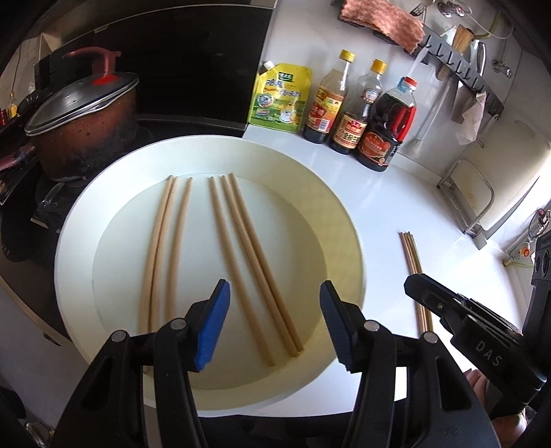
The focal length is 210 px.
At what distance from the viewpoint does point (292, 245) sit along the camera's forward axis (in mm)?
242

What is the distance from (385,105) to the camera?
36.9 cm

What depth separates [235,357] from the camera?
0.15 m

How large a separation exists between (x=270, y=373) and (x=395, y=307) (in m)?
0.20

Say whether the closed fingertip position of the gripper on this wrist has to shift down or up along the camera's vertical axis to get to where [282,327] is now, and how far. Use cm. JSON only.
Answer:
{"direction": "down", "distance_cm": 5.2}

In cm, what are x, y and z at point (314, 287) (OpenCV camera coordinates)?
(4.2, 6.0, 21.5)

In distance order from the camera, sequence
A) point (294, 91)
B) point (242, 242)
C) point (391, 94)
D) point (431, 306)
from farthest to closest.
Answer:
point (294, 91)
point (391, 94)
point (242, 242)
point (431, 306)

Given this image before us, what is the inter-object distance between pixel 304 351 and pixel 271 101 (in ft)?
1.64

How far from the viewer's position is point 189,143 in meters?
0.24

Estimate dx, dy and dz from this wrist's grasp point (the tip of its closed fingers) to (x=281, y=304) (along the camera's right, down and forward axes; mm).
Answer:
(6, 35, 61)

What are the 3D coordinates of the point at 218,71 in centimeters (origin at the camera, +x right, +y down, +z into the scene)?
(-12.0, -34.2, 34.4)

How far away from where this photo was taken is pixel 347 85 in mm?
374

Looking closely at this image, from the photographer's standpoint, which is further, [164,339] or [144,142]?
[144,142]

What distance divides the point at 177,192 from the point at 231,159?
3.38 inches

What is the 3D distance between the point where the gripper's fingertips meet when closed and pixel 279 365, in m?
0.09

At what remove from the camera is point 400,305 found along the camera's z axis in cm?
25.3

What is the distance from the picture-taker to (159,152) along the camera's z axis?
8.85 inches

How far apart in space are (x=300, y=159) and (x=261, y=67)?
0.826ft

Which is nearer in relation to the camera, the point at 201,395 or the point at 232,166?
the point at 201,395

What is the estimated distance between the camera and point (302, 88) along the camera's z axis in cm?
42.2

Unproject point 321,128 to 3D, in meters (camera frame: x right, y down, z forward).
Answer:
(0.109, -0.241, 0.448)

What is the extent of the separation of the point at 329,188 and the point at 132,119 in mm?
290

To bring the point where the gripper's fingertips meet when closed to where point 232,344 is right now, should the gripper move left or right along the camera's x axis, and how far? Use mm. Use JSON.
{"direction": "left", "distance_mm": 36}

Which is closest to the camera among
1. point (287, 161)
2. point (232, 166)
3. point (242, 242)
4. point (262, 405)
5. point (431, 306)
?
point (262, 405)

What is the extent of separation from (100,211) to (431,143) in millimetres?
789

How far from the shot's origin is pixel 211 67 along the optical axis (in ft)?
1.10
